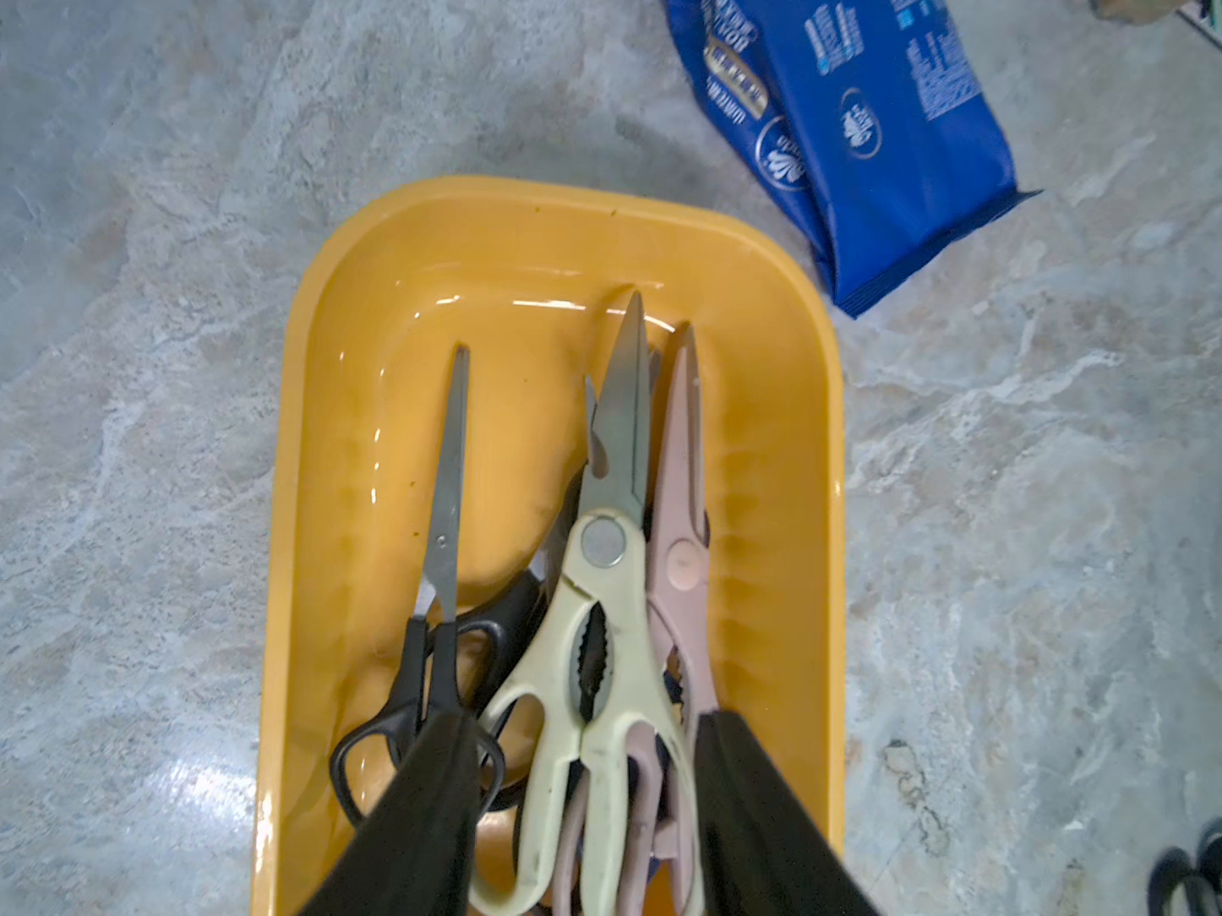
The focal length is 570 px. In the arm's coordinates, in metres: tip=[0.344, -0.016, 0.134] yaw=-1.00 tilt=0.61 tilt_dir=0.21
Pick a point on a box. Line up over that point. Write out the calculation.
Box: pixel (348, 342)
Where the gripper would land: (510, 601)
Error right in the picture ≈ -0.054 m
Error up in the picture ≈ 0.081 m
Picture right, in the arm's axes = (cos(yaw), sin(yaw)) = (cos(-1.00), sin(-1.00)) = (0.540, -0.841)
Picture up, in the arm's axes = (-sin(yaw), cos(yaw)) = (0.841, 0.540)
Move = error right * picture right + error up * picture up = -0.054 * (0.540, -0.841) + 0.081 * (0.841, 0.540) = (0.039, 0.089) m
New position = tip + move = (0.344, -0.016) + (0.039, 0.089) = (0.383, 0.073) m
Distance to move = sqrt(0.039^2 + 0.089^2) = 0.097 m
Lined up before the move (within 0.02 m)? 0.097 >= 0.02, so no
